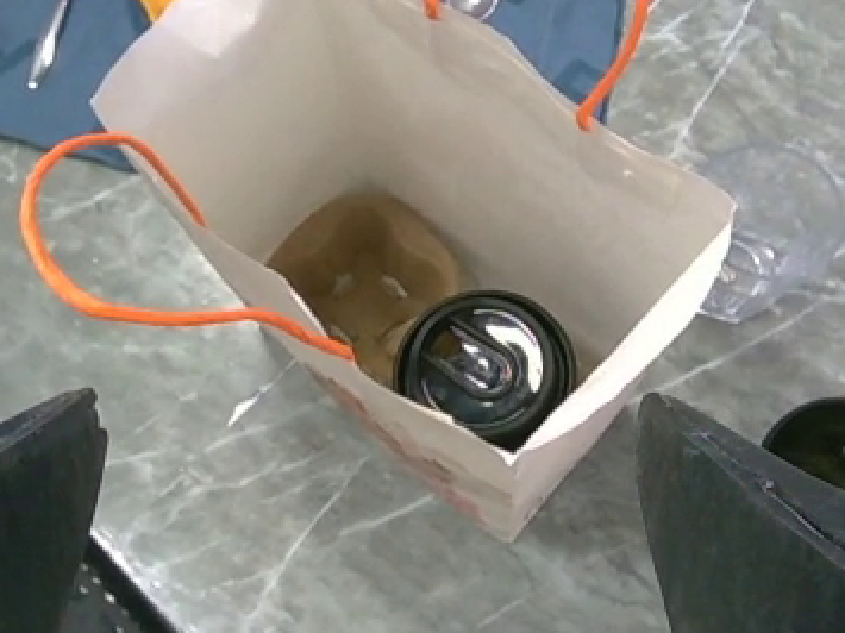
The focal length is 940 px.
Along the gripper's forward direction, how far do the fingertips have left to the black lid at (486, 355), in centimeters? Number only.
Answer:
19.0
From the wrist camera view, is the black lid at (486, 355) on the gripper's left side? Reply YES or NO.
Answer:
NO
